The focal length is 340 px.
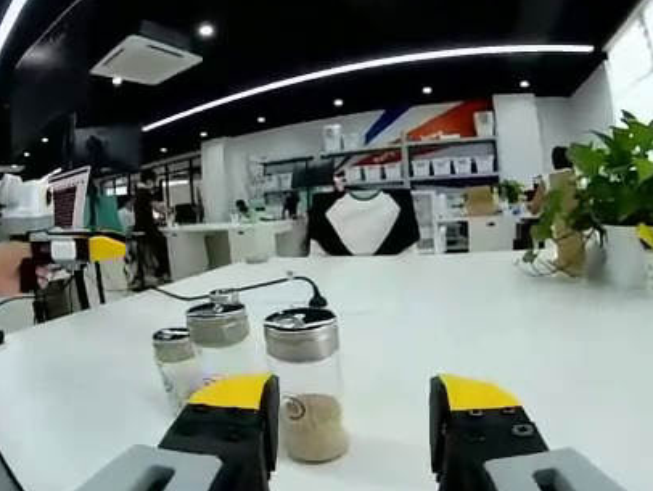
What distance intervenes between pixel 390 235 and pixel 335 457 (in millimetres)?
1211

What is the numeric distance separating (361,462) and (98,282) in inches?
83.57

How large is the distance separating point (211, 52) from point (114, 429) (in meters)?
4.011

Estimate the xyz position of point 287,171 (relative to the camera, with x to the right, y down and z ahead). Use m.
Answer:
(-0.664, -1.222, 5.535)

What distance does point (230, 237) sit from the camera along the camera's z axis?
364.0 centimetres

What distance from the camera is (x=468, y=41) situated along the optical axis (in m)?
3.264

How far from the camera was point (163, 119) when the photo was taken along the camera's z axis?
4595mm

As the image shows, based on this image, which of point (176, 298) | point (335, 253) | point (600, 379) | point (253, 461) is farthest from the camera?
point (335, 253)

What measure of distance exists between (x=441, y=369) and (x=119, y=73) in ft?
12.709

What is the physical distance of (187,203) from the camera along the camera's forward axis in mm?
5490

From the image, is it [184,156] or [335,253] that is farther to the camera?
[184,156]

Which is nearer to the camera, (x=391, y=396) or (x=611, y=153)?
(x=391, y=396)

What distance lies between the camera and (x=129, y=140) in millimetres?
1997

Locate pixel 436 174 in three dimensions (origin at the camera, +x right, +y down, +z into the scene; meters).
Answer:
(1.617, -1.039, 4.749)

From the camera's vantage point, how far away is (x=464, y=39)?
3.243 metres

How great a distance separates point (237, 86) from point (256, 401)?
15.846 ft

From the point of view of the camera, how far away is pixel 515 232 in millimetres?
2560

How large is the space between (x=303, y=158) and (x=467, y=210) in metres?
3.307

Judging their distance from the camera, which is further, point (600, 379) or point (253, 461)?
point (600, 379)

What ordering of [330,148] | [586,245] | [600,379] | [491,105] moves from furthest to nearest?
[330,148] → [491,105] → [586,245] → [600,379]

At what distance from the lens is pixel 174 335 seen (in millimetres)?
299

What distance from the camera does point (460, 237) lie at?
351.5 centimetres

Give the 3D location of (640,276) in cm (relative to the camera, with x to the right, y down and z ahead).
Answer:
(58.3, 7.0, 43.0)
